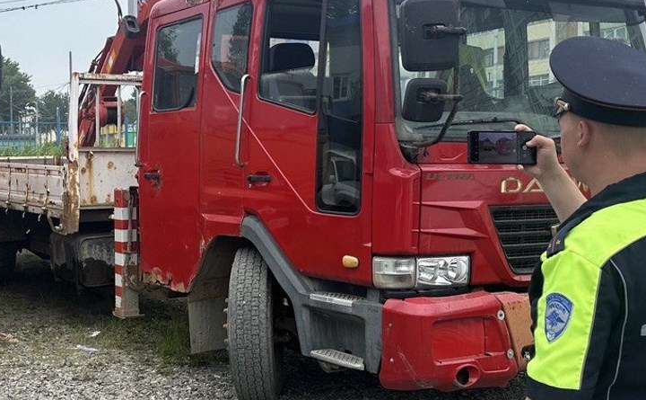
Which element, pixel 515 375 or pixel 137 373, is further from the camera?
pixel 137 373

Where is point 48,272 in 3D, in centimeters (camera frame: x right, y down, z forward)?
(-322, 85, 1009)

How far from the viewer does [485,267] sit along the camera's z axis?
172 inches

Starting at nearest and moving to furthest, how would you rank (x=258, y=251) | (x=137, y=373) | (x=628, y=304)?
(x=628, y=304) < (x=258, y=251) < (x=137, y=373)

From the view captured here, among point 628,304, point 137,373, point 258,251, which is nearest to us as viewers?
point 628,304

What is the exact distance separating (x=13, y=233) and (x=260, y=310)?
15.6ft

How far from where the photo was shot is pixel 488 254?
4353mm

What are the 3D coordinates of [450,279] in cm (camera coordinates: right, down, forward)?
(61, 38, 429)

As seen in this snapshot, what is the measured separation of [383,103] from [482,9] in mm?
710

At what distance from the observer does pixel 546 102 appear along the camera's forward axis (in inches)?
179

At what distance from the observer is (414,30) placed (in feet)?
12.9

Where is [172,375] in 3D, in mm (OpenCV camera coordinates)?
(-996, 1162, 5774)

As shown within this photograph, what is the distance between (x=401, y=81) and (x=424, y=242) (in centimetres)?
78

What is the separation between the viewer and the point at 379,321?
4.23m

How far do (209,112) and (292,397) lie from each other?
5.89 ft

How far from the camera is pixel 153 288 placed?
626 cm

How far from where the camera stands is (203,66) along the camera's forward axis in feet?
17.8

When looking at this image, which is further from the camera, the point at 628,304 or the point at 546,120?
the point at 546,120

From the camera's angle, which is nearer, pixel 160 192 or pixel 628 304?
pixel 628 304

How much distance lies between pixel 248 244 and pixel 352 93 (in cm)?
123

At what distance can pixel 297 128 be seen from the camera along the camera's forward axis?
15.3 feet

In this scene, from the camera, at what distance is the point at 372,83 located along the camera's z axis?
14.1ft

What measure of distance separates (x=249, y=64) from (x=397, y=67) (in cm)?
105
